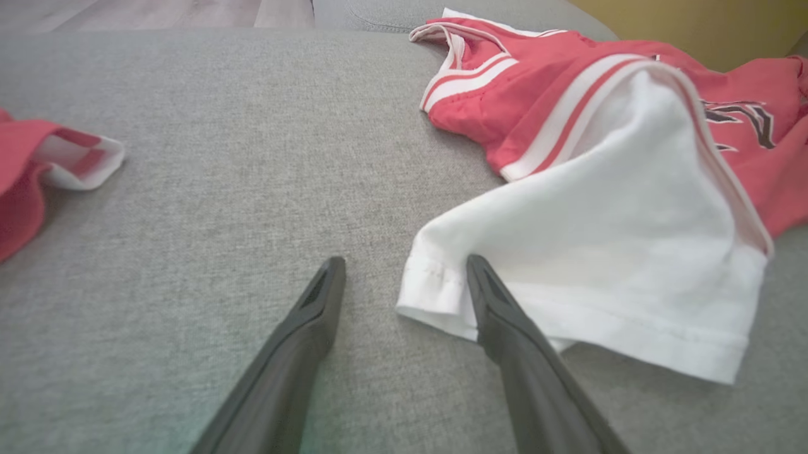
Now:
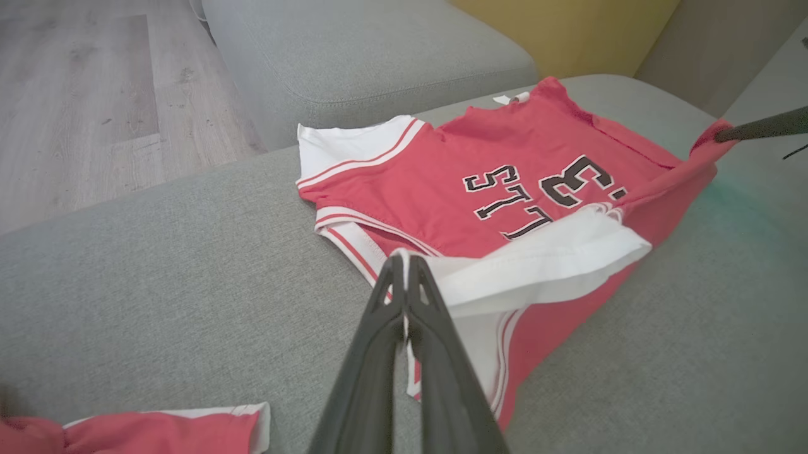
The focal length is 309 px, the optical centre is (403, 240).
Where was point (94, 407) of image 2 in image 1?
out of view
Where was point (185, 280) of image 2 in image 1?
[133, 55]
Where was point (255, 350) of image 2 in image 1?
[150, 111]
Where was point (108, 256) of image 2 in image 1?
[84, 36]
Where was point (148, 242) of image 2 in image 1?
[127, 33]
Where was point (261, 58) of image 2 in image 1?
out of view
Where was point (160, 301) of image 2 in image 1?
[96, 62]
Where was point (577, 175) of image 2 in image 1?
hidden
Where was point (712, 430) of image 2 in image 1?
out of view
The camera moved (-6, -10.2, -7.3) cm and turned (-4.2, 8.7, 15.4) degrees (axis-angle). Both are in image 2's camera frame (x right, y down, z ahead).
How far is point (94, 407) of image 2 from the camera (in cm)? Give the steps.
In image 1: out of view, so can't triangulate
Depth ≈ 16.3 cm
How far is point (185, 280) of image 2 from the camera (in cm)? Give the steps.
In image 1: (133, 55)
Lens distortion: too large to triangulate
Depth ≈ 21.7 cm
